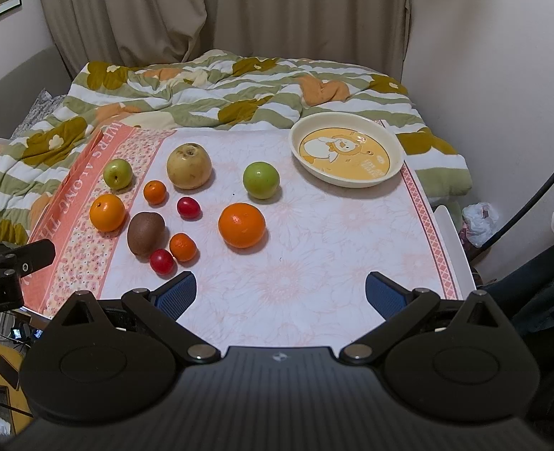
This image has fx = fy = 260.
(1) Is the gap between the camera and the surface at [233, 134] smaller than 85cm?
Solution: Yes.
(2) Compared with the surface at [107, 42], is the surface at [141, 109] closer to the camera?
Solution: Yes.
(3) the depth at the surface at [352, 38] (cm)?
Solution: Approximately 121.1cm.
